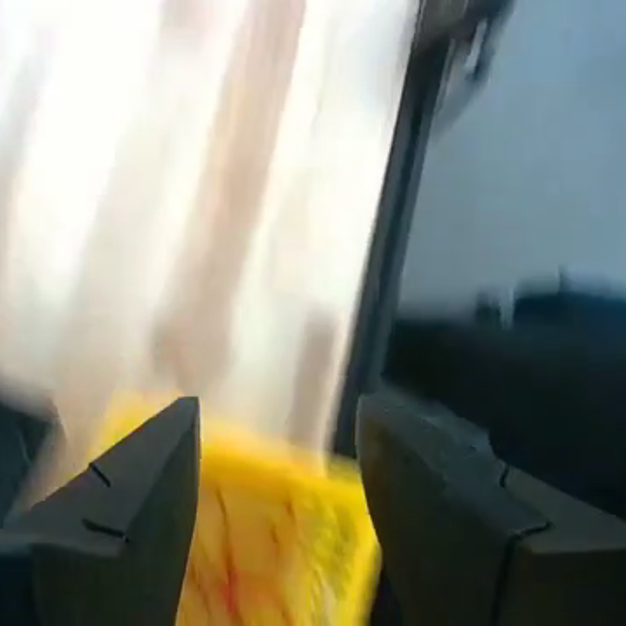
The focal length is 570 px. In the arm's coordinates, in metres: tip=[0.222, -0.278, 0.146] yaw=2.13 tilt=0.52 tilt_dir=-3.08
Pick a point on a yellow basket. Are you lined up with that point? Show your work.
Yellow basket: at (282, 562)
Where the gripper would land: (165, 394)
Gap right in the picture ≈ 0.050 m
Gap up in the picture ≈ -0.073 m
Picture right, in the arm's axes = (cos(yaw), sin(yaw)) = (cos(2.13), sin(2.13)) = (-0.531, 0.848)
Picture up, in the arm's axes = (-sin(yaw), cos(yaw)) = (-0.848, -0.531)
Move = gap right · picture right + gap up · picture up = 0.050 · (-0.531, 0.848) + (-0.073) · (-0.848, -0.531) = (0.035, 0.081) m
Target = tip + move = (0.222, -0.278) + (0.035, 0.081) = (0.257, -0.197) m
Distance to move = √(0.035² + 0.081²) = 0.088 m
Lined up (within 0.02 m)? 0.088 ≥ 0.02, so no
